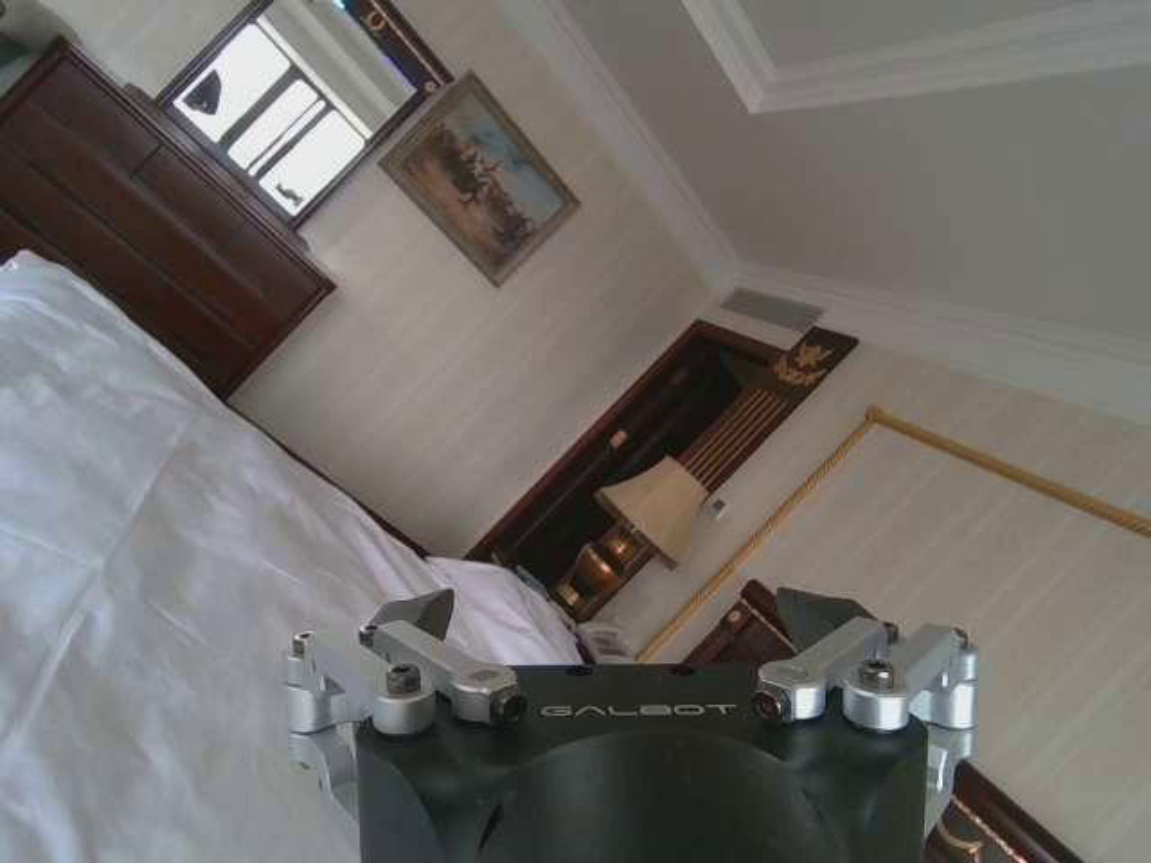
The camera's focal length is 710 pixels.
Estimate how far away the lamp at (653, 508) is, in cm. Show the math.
Actual span ≈ 31.0 cm
Opposite edges: (635, 530), (686, 472)
Apparent span = √((686 − 635)² + (530 − 472)²) = 77 px
Depth = focal length × actual span / apparent span = 710 × 31.0 / 77 = 285.8 cm
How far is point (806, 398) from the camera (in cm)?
303.3
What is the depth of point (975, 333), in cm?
265.0
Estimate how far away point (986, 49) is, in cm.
184.7
